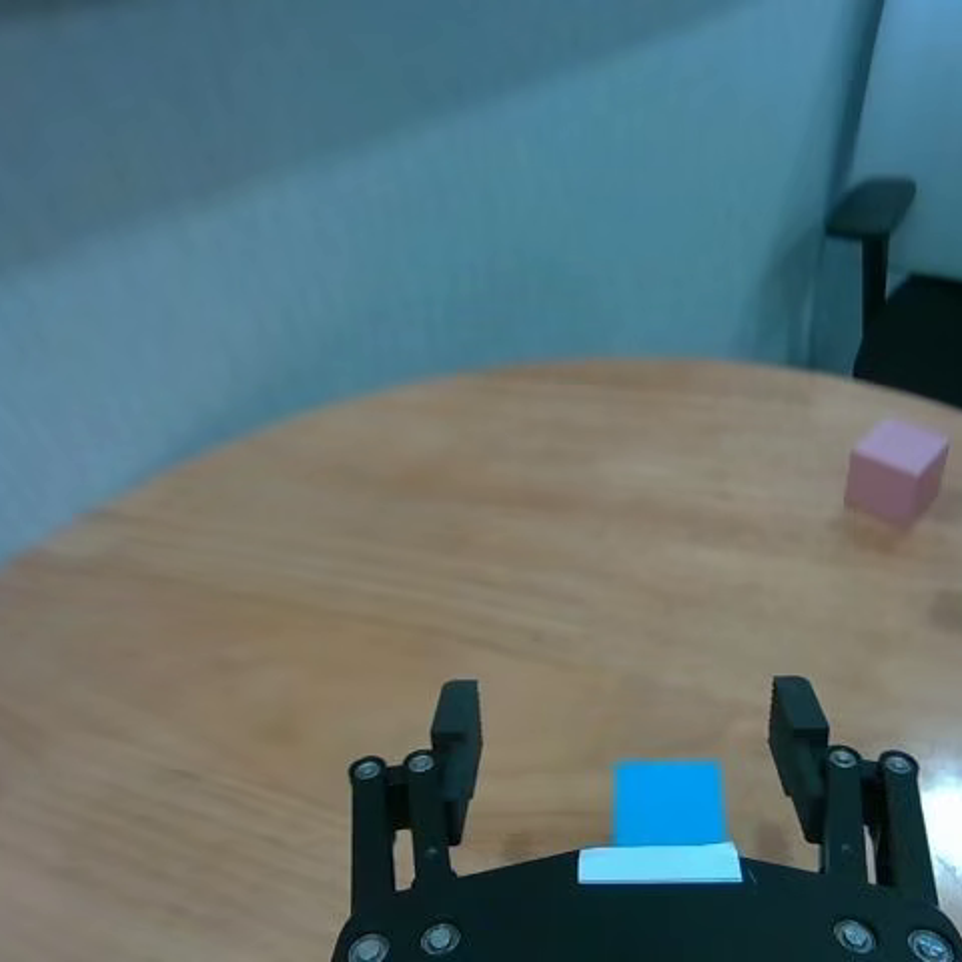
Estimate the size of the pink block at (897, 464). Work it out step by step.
Physical size ≈ 4.2 cm
Opposite edges: (880, 515), (911, 424)
Size in the image = √((911 − 880)² + (515 − 424)²) = 96 px
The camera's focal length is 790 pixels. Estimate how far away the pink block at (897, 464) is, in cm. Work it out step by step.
Distance = focal length × physical size / size in the image = 790 × 4.2 / 96 = 34.6 cm
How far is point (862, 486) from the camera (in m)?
0.338
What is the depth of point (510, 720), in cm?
27.8
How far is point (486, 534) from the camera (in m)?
0.359
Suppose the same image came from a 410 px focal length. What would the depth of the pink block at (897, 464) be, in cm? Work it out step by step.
Distance = focal length × physical size / size in the image = 410 × 4.2 / 96 = 17.9 cm
